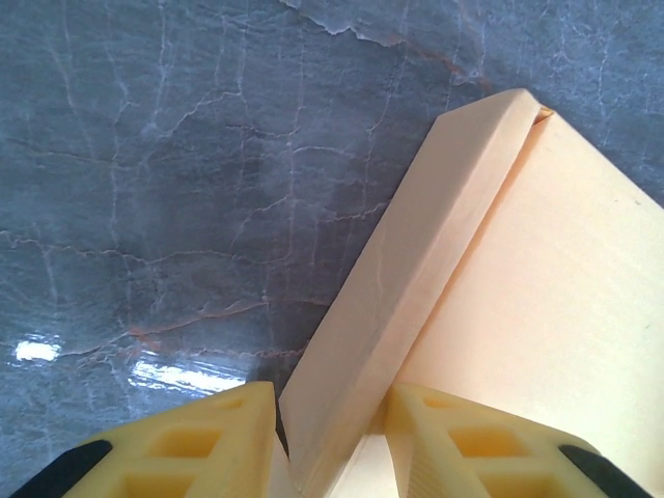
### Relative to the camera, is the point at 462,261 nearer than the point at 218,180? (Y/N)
Y.

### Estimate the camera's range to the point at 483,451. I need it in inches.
2.8 inches.

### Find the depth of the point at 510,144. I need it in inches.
3.3 inches.

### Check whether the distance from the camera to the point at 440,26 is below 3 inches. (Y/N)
N.

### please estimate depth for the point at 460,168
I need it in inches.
3.5 inches.

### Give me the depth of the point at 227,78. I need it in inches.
4.1 inches.

